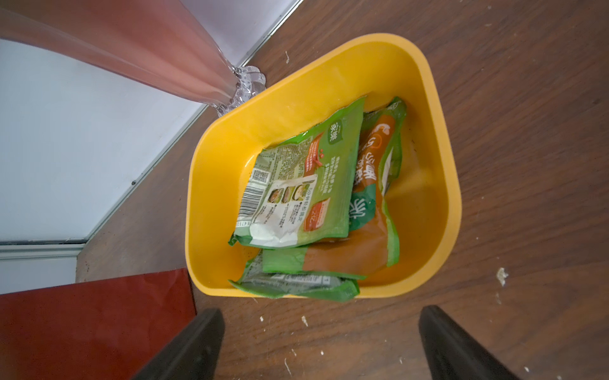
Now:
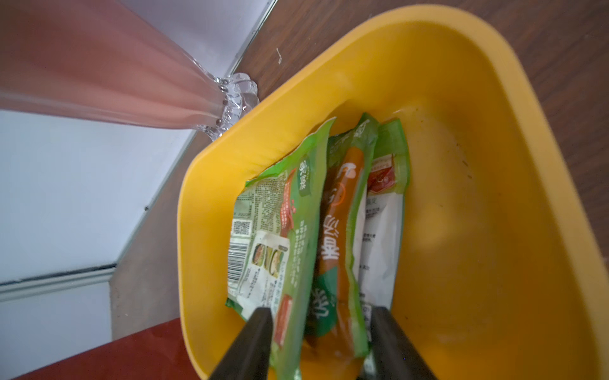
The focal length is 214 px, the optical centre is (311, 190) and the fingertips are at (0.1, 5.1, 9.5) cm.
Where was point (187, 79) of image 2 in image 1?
[213, 62]
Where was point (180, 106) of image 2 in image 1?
[204, 81]
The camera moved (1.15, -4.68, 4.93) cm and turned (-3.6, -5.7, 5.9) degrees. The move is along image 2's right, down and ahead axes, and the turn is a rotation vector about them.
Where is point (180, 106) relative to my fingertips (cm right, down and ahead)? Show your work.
Match in image 1: (204, 81)
Lens distortion: small
With the camera's turn undone = (204, 81) rotated by (3.6, 5.7, -5.9) degrees = (216, 80)
Parallax in x = 216 - 180 = 36 px
Pixels from centre = 216 - 311 = -95 px
Depth = (focal length * move right - pixels from centre * move ahead) / parallax = (214 * 1.15 - (-95) * 4.93) / 36 = (246.1 - (-468.35)) / 36 = 714.45 / 36 = 19.8 cm
Right of the camera ≈ -12.3 cm
Down from the camera ≈ -7.3 cm
From the fingertips = (right, down, depth) - fingertips = (-12.3, -7.3, 19.8) - (0.1, 5.1, 9.5) = (-12.4, -12.4, 10.3) cm
Is that point where the fingertips would close? no
